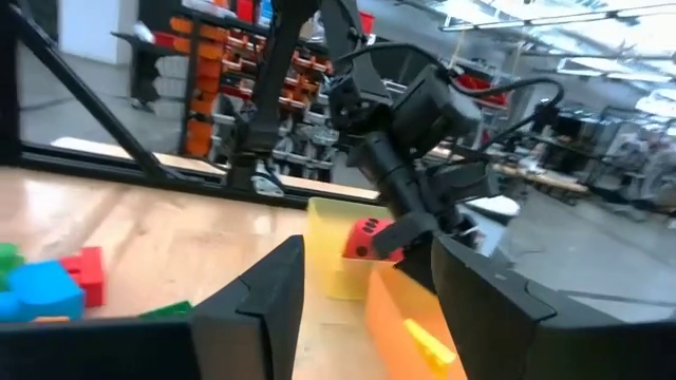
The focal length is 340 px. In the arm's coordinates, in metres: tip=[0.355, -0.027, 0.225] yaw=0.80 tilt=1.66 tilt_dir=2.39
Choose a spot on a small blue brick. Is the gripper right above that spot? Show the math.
Small blue brick: pixel (45, 289)
Where the gripper would land: below the picture
Gap right in the picture ≈ -0.235 m
Gap up in the picture ≈ 0.165 m
Picture right, in the arm's axes = (cos(yaw), sin(yaw)) = (cos(0.80), sin(0.80)) = (0.697, 0.717)
Picture up, in the arm's axes = (-sin(yaw), cos(yaw)) = (-0.717, 0.697)
Move = gap right × picture right + gap up × picture up = -0.235 × (0.697, 0.717) + 0.165 × (-0.717, 0.697) = (-0.282, -0.053) m
Goal = tip + move = (0.355, -0.027) + (-0.282, -0.053) = (0.073, -0.080) m
Distance to move = √((-0.282)² + (-0.053)²) = 0.287 m
Lined up (within 0.02 m)? 0.287 ≥ 0.02, so no
